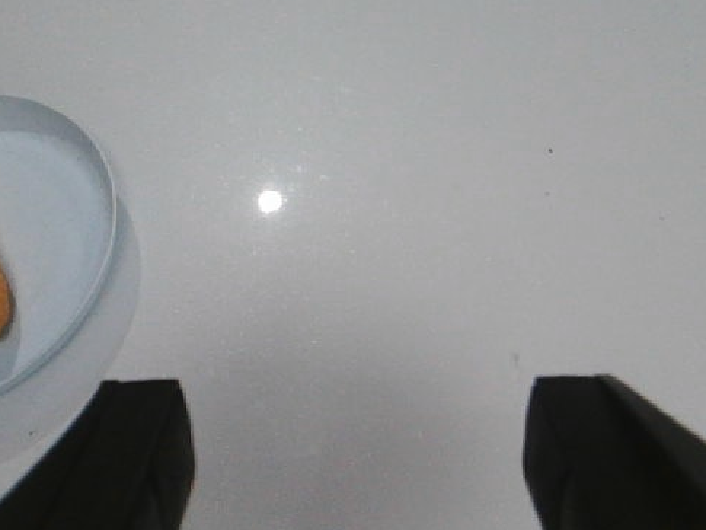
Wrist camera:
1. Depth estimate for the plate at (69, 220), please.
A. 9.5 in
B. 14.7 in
B
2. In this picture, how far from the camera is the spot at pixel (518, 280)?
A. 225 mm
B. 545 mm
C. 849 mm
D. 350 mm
D
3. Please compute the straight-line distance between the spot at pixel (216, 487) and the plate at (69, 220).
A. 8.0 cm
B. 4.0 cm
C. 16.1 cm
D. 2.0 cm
C
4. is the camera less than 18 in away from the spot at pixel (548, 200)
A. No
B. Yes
B
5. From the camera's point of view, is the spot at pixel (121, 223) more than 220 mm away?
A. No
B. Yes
B
